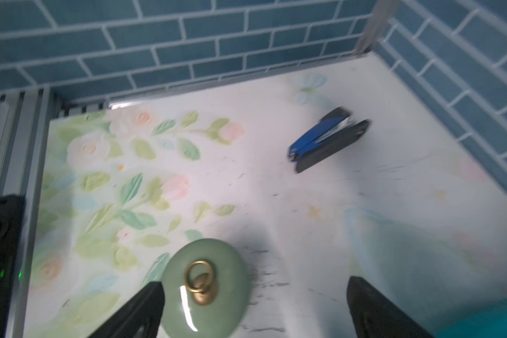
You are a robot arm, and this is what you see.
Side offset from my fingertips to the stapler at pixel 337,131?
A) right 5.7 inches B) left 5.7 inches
A) right 5.7 inches
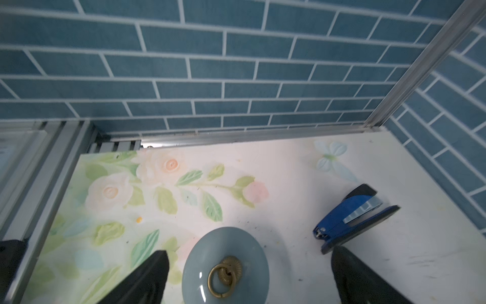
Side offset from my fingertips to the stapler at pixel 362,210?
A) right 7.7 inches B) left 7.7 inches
A) right 7.7 inches
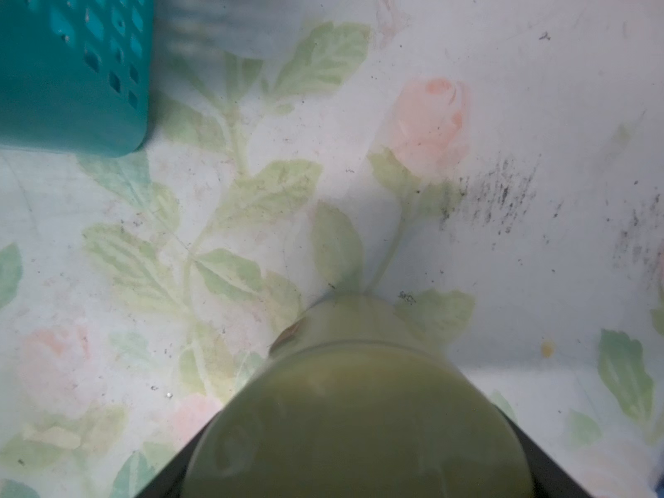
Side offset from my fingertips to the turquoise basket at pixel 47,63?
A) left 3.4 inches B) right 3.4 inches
A) left 3.4 inches
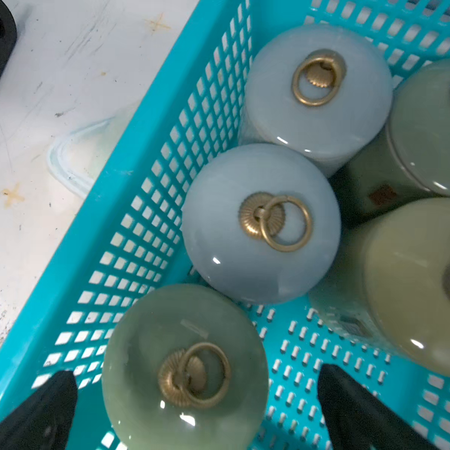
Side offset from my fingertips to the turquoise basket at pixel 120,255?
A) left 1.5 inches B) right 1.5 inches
A) left 1.5 inches
